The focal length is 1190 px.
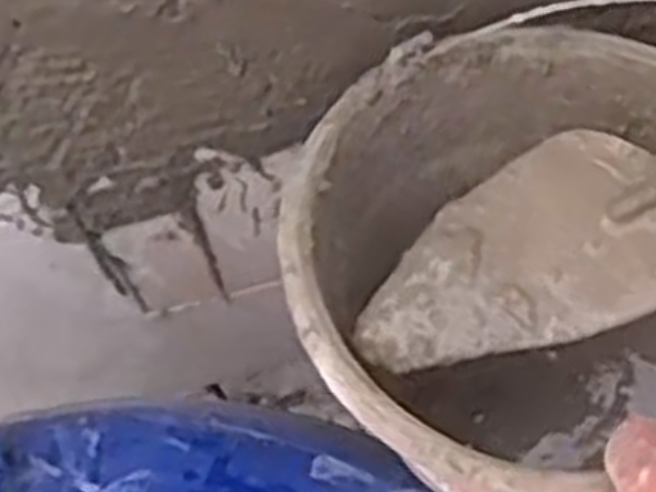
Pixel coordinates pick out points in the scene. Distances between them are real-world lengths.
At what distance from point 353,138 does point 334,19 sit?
78 millimetres

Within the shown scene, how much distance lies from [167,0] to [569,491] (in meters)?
0.289

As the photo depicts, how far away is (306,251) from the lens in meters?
0.522

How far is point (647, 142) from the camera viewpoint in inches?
24.39

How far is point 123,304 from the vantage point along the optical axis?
872mm

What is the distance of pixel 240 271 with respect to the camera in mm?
911

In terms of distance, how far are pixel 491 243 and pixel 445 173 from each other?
0.405ft

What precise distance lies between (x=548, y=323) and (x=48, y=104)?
28.4 centimetres

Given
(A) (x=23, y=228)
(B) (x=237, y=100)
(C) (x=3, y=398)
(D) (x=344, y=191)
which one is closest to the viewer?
(D) (x=344, y=191)

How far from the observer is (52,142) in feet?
2.159

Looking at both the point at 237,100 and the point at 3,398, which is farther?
the point at 3,398

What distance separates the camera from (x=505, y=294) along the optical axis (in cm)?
51.4

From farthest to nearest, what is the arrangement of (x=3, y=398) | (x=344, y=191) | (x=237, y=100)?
(x=3, y=398) → (x=237, y=100) → (x=344, y=191)

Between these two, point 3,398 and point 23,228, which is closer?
point 23,228

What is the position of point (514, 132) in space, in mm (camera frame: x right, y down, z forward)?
(100, -61, 627)

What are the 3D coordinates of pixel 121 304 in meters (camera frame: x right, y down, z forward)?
(-0.146, 0.042, 0.870)

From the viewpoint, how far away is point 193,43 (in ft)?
1.975

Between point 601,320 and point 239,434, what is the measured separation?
0.221 meters

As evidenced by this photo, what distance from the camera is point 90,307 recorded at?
86.4 cm

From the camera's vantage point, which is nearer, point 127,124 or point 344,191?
point 344,191

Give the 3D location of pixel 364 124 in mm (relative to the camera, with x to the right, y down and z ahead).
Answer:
(18, -58, 567)

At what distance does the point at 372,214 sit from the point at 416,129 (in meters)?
0.049

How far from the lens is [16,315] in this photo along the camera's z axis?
847 mm
